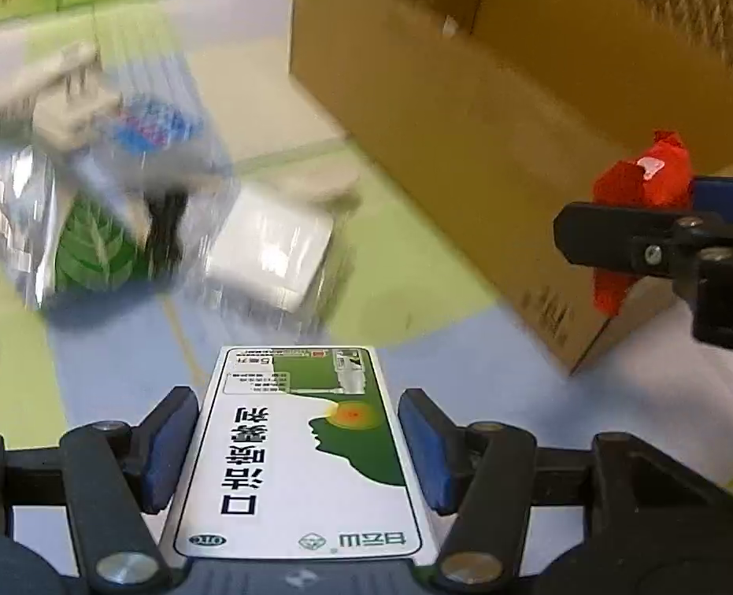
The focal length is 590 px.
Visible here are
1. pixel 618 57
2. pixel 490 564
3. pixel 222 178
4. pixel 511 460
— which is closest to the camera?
pixel 490 564

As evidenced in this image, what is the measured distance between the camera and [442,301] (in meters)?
0.34

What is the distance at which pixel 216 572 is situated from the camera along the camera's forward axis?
2.41 inches

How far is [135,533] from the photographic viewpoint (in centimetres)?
6.7

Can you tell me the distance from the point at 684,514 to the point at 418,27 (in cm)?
30.1

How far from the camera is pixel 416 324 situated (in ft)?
1.08

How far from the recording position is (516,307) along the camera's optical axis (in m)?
0.34

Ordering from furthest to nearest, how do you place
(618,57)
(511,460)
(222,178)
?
(618,57) > (222,178) > (511,460)

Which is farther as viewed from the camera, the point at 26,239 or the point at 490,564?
the point at 26,239

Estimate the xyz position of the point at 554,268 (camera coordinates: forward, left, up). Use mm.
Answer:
(297, -98, 14)

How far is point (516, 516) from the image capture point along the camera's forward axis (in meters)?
0.07

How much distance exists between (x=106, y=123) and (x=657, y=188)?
0.33 m

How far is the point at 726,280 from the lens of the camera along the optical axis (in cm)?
10.0

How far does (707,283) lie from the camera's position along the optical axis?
104mm

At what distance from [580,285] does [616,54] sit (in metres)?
0.26

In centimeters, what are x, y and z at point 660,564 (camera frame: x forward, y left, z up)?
(6.0, -3.6, -3.2)

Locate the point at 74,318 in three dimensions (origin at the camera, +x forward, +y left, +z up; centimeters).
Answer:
(29.2, 15.8, -1.3)

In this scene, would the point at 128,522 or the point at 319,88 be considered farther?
the point at 319,88

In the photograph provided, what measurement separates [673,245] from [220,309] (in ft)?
0.80

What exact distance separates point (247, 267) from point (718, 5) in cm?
77.3

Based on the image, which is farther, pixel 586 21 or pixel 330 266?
pixel 586 21

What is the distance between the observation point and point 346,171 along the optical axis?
403mm
